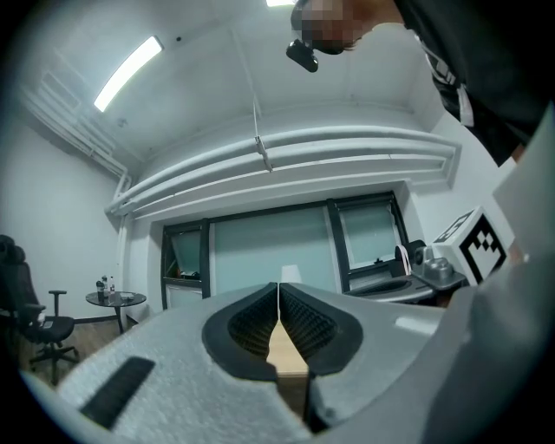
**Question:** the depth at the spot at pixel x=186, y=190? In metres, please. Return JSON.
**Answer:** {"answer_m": 1.41}

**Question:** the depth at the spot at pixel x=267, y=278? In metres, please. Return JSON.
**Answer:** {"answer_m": 1.48}

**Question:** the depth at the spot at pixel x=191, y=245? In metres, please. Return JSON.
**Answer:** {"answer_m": 1.86}

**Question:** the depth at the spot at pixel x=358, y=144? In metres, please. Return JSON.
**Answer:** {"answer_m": 1.01}

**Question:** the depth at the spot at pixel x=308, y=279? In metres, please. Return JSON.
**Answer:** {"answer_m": 1.41}

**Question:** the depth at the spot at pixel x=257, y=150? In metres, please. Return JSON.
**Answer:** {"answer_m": 0.96}

